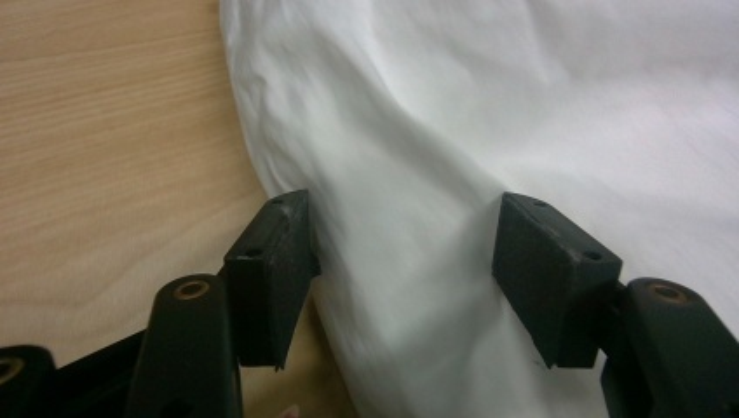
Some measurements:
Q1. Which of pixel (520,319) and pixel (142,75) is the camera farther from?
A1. Probably pixel (142,75).

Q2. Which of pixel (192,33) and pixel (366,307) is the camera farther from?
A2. Probably pixel (192,33).

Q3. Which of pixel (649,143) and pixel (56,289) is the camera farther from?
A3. Probably pixel (649,143).

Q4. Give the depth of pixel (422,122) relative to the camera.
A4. Somewhere near 12.5cm.

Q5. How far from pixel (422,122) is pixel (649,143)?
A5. 9.6cm

